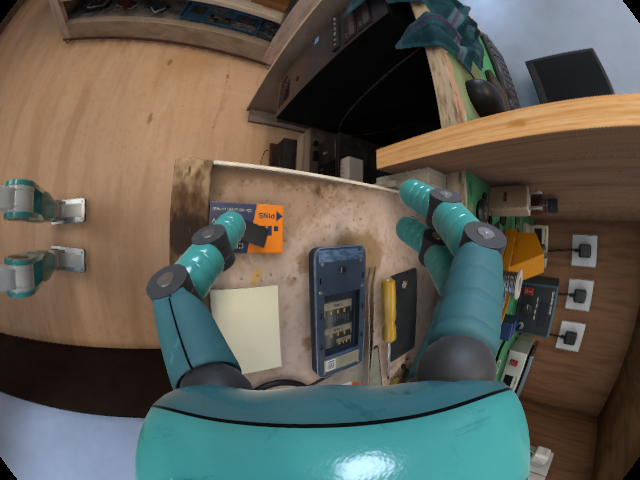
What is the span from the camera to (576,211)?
25.9 cm

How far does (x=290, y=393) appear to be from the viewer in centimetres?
3.5

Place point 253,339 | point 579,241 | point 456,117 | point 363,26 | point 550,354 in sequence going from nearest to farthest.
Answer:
point 253,339, point 456,117, point 363,26, point 579,241, point 550,354

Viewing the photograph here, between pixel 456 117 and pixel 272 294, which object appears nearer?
pixel 272 294

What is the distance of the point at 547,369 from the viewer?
374 mm

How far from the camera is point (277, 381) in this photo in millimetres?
165

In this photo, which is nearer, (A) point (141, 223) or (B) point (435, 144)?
(B) point (435, 144)

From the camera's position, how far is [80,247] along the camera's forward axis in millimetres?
592

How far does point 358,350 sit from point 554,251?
2.109 feet

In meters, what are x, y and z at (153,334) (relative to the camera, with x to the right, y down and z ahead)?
(-0.717, 0.407, 0.766)

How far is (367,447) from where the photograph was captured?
2.1cm

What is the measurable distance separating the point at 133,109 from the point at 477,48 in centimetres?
120.0

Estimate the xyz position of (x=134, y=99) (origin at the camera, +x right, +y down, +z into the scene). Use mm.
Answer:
(-822, -623, 663)

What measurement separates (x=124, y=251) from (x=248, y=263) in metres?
0.92

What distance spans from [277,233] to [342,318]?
0.310ft

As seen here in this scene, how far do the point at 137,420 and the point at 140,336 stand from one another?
1.532 feet

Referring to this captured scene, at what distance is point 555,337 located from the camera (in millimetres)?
378

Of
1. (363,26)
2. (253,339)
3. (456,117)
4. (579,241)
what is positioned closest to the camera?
(253,339)

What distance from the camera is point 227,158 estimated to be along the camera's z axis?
3.022ft

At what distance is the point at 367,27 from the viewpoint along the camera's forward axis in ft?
1.02

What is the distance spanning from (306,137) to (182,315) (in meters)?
0.87

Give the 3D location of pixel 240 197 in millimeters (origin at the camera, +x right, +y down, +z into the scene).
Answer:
(-55, -29, 153)

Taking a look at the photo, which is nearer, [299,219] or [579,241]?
[299,219]
